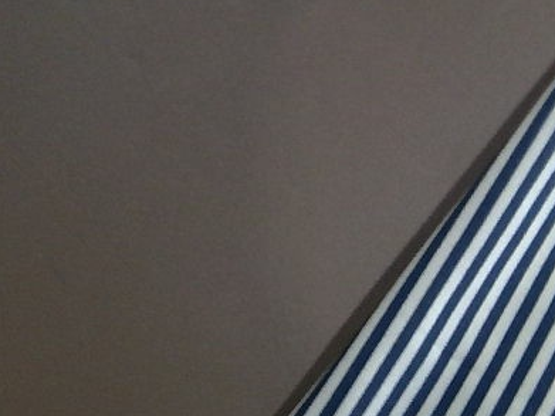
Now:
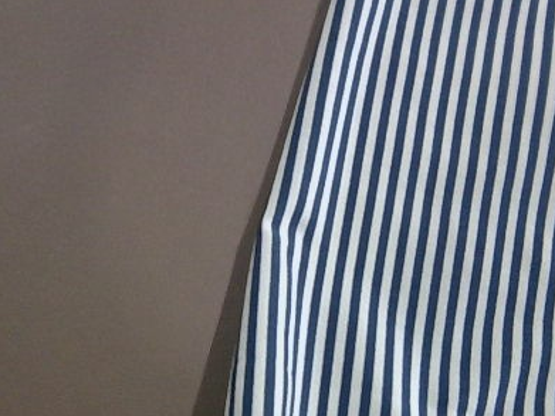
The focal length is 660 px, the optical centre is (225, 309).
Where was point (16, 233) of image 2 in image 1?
[180, 111]
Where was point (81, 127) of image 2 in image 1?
[292, 23]
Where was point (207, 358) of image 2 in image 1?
[340, 324]
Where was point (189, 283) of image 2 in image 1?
[349, 235]
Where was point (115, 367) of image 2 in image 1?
[235, 295]
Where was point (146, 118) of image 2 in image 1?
[366, 40]
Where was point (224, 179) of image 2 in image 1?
[429, 137]
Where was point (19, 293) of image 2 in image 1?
[160, 176]
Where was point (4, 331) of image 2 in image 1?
[130, 212]
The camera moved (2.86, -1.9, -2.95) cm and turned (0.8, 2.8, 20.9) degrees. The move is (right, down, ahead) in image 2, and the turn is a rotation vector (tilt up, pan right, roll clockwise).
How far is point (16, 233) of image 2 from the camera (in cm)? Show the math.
Match in image 1: (180, 111)
Lens distortion: small
With the camera's turn undone = (180, 111) rotated by (-0.8, -2.8, -20.9) degrees = (82, 154)
Parallax in y = 154 − 233 = -79 px
Pixels from centre = 154 − 309 = -155 px
Depth = (focal length × move down − pixels from centre × move ahead) / parallax = (660 × (-1.9) − (-155) × (-2.95)) / (-79) = (-1254 − 457.25) / (-79) = -1711.25 / (-79) = 21.7 cm
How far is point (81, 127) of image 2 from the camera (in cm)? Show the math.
Match in image 1: (292, 23)
Lens distortion: small
With the camera's turn undone = (292, 23) rotated by (-0.8, -2.8, -20.9) degrees = (156, 34)
Parallax in y = 34 − 127 = -93 px
Pixels from centre = 34 − 309 = -275 px
Depth = (focal length × move down − pixels from centre × move ahead) / parallax = (660 × (-1.9) − (-275) × (-2.95)) / (-93) = (-1254 − 811.25) / (-93) = -2065.25 / (-93) = 22.2 cm
